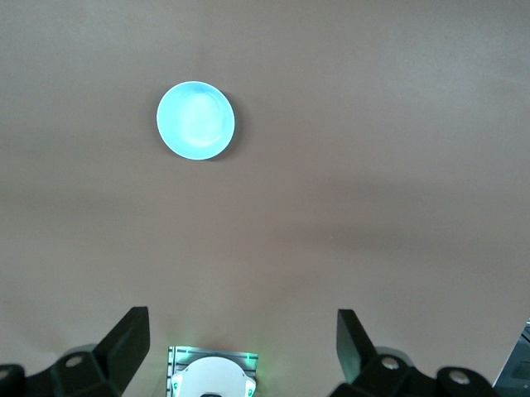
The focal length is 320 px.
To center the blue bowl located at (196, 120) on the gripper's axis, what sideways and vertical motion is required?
10.4 centimetres left, 14.9 centimetres up

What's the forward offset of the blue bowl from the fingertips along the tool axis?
39.4 centimetres

